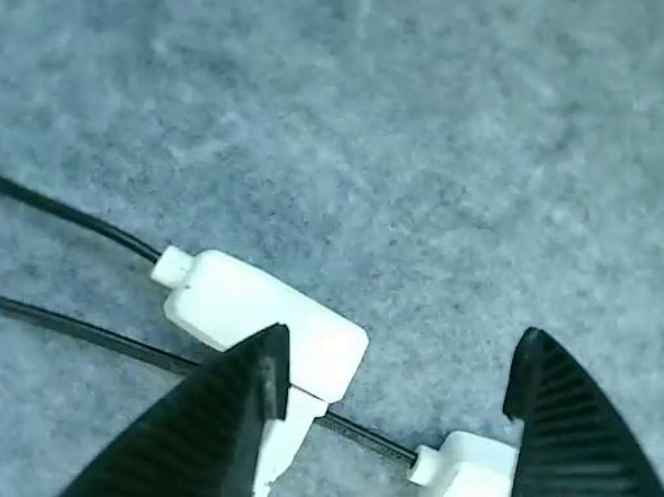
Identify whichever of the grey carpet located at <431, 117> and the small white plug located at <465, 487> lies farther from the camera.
the small white plug
